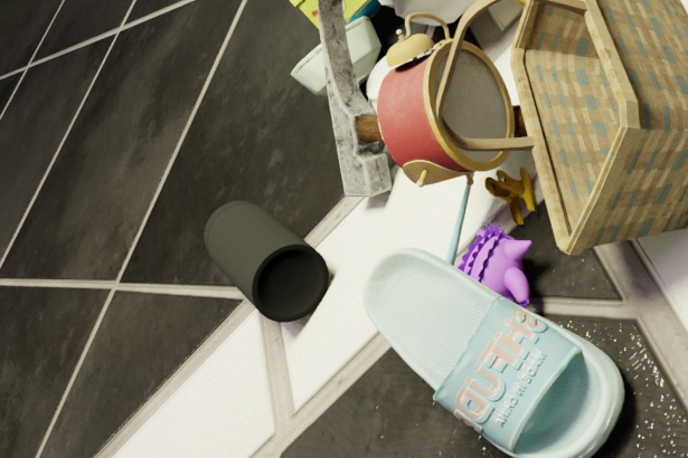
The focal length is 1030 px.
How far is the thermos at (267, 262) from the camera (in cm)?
115.5
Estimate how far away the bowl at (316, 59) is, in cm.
124.2
